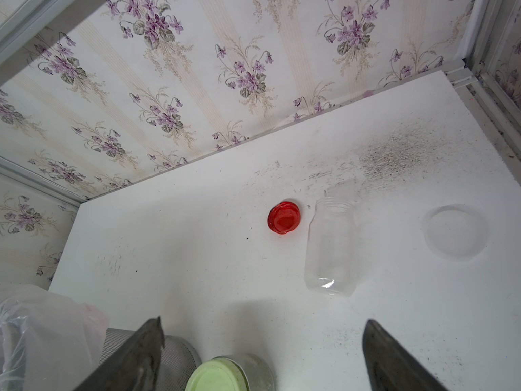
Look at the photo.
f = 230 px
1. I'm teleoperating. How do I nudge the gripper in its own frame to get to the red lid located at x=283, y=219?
4.3 centimeters right, 13.9 centimeters down and 32.2 centimeters forward
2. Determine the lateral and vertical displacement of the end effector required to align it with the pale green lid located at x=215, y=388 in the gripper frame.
5.4 centimeters left and 21.8 centimeters down
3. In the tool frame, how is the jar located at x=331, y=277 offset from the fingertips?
11.2 centimeters right, 17.6 centimeters down and 21.6 centimeters forward
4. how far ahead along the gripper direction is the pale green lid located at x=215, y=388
8.8 centimeters
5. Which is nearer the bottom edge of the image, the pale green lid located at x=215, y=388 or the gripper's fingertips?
the pale green lid located at x=215, y=388
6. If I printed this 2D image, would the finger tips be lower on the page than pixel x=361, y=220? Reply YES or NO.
YES
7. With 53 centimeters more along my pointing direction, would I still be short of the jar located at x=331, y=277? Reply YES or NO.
NO
